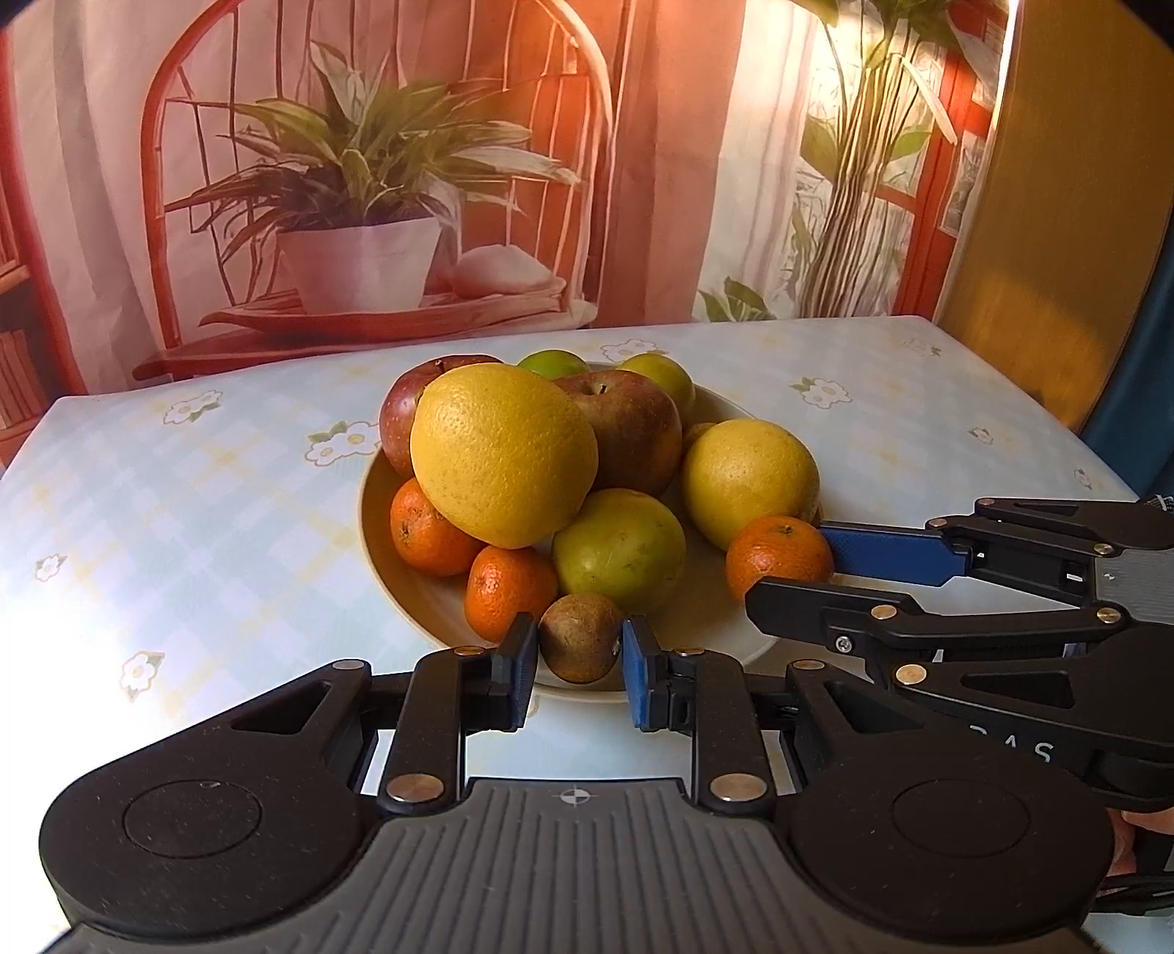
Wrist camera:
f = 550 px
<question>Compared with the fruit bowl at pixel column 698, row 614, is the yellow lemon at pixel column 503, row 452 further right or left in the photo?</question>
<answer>left</answer>
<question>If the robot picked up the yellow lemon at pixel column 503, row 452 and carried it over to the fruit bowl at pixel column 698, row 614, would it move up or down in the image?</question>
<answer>down</answer>
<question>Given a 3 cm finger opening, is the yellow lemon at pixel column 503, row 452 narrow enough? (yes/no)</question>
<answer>no</answer>
